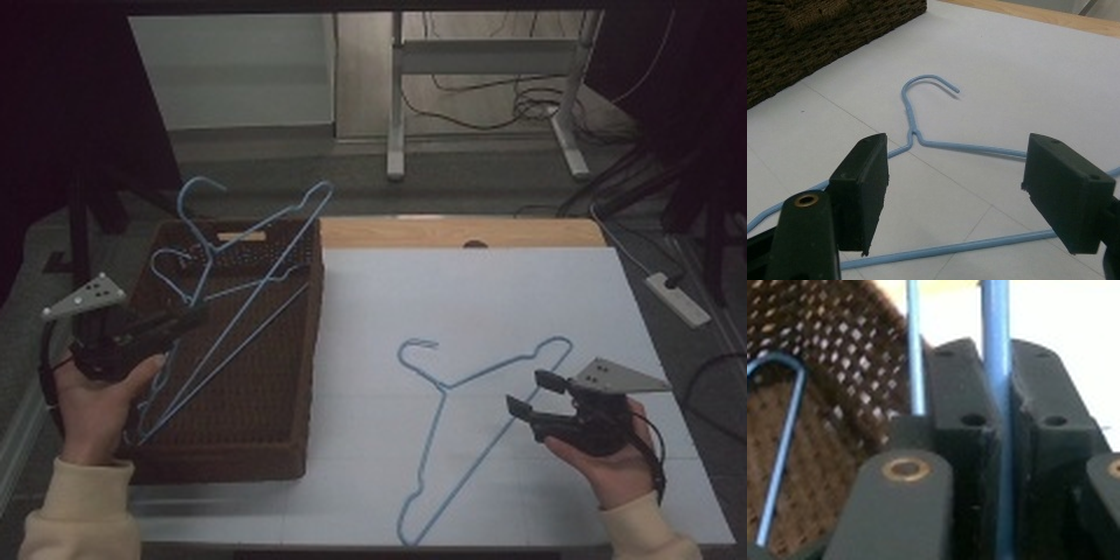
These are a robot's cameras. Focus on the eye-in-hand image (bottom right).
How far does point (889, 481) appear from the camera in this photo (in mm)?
76

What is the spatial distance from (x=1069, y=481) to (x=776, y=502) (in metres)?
0.268

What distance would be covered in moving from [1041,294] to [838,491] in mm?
358

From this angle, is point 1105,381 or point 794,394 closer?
point 794,394

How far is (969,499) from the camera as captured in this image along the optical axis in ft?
0.292

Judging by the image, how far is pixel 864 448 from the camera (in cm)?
35.7

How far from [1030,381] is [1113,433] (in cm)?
37.5

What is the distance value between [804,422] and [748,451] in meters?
0.044

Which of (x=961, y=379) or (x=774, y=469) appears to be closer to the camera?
(x=961, y=379)

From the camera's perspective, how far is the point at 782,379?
0.403m

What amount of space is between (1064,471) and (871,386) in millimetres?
255

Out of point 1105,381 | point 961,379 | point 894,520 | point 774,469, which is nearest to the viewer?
point 894,520

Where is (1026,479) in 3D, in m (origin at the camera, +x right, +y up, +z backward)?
(0.015, -0.010, -0.089)

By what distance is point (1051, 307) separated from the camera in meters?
0.581

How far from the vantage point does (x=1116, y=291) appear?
0.644 m

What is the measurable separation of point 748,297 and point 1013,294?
30.5 cm

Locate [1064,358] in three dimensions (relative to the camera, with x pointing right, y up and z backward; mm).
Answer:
(122, 57, -517)

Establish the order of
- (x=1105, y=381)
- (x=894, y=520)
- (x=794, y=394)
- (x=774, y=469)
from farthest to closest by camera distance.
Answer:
(x=1105, y=381) → (x=794, y=394) → (x=774, y=469) → (x=894, y=520)

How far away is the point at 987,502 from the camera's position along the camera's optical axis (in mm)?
89

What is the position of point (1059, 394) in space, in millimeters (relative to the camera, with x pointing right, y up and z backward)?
(22, 4, -96)

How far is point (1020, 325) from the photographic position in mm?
542

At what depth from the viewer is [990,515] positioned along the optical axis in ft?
0.294
